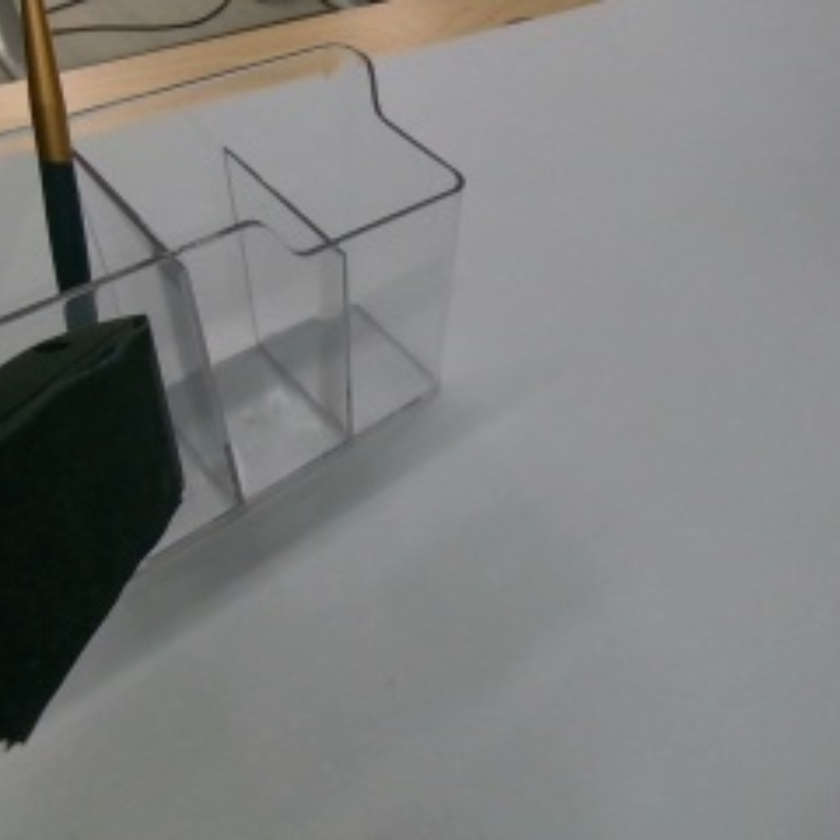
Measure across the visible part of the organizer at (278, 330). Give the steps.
Actual size ≈ 11.3 cm
Opposite edges: (110, 107), (324, 456)
Apparent size = √((324 − 110)² + (456 − 107)²) = 409 px
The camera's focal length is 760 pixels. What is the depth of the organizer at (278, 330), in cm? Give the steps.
Depth = focal length × actual size ÷ apparent size = 760 × 11.3 ÷ 409 = 21.0 cm
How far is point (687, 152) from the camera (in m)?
0.404
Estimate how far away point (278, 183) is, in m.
0.236
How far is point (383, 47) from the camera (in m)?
0.479
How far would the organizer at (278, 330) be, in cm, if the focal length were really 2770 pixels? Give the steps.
Depth = focal length × actual size ÷ apparent size = 2770 × 11.3 ÷ 409 = 76.5 cm
